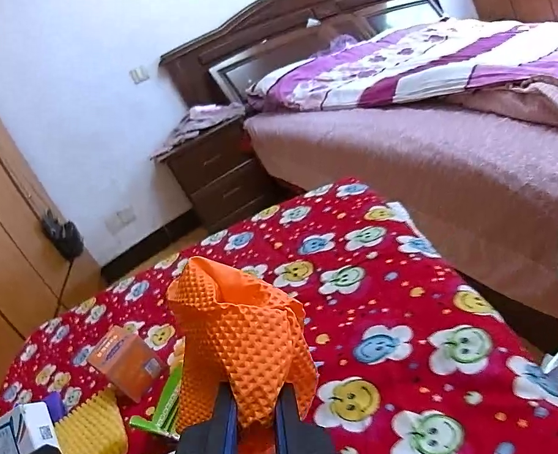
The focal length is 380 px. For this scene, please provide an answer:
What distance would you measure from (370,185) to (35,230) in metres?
1.344

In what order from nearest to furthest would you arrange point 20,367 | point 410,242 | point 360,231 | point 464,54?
point 410,242 → point 360,231 → point 20,367 → point 464,54

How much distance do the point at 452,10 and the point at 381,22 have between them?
0.875 metres

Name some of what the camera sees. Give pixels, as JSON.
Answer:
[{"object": "textured foam mesh", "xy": [243, 342]}]

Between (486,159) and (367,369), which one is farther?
(486,159)

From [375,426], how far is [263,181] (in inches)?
69.84

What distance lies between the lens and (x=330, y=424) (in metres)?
0.189

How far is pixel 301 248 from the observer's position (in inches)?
14.70

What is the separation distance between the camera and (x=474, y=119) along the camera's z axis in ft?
2.533

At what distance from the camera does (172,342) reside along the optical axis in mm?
329

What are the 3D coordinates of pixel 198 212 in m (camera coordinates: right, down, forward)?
(-0.397, -0.078, 1.858)

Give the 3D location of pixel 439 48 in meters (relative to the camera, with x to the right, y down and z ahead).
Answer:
(0.725, -0.841, 1.486)

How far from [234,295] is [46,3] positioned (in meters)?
2.297

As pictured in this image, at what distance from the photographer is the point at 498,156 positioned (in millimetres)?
609

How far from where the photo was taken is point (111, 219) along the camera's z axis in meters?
2.007

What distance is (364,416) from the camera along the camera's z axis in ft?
0.606

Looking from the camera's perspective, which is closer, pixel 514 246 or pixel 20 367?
pixel 20 367

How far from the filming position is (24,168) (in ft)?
5.259
